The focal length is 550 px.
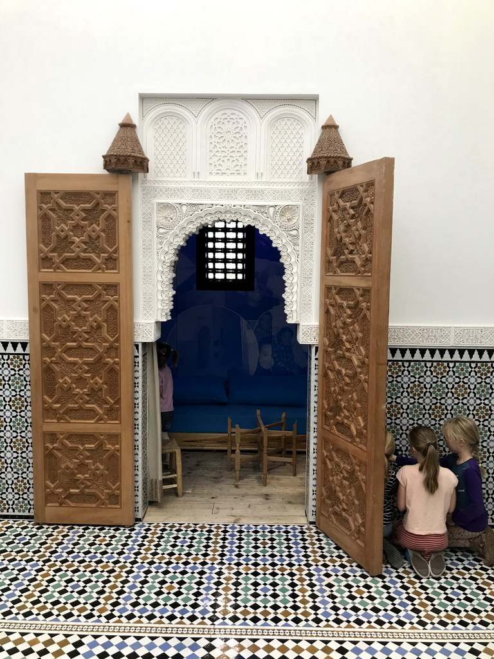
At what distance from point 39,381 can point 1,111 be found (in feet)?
5.11

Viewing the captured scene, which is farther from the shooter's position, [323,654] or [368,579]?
[368,579]

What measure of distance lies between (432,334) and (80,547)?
7.64 feet

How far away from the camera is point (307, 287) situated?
3221 mm

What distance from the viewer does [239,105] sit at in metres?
3.13

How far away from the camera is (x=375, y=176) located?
2.66 m

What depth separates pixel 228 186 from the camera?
3.14 m

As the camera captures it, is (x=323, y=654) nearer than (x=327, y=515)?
Yes

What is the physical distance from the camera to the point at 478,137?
3.09m

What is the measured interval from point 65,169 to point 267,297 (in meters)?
2.81

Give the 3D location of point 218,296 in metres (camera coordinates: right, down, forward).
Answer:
(-0.29, -0.34, 5.60)

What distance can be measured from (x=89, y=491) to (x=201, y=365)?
97.9 inches

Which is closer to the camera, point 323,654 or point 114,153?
point 323,654

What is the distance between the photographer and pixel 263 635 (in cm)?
232

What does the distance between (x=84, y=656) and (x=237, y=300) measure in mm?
3805

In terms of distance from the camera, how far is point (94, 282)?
313 cm

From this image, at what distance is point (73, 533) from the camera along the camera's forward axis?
3.17 m

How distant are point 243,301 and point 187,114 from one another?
2.65m

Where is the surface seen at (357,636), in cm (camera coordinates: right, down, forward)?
(47, 131, 233)

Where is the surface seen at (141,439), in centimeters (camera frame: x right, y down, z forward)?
(-64, 67, 334)

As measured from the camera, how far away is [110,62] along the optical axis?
305 cm
